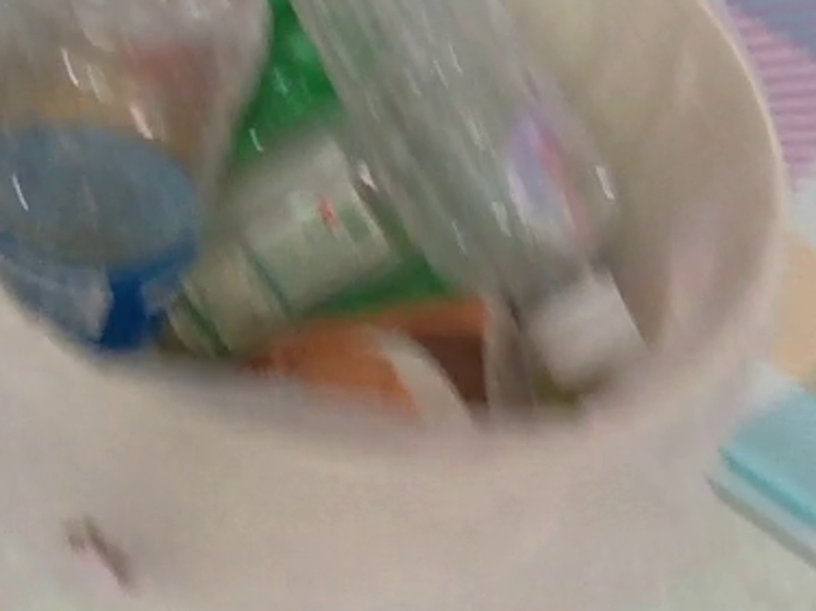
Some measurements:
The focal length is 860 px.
After a 3 centimeters push forward along its pointing axis, is the end effector still shy of the bin at x=270, y=494? Answer yes or no.
Answer: yes
does the gripper need to shift left to line up with the bin at x=270, y=494
Answer yes or no.
Answer: yes
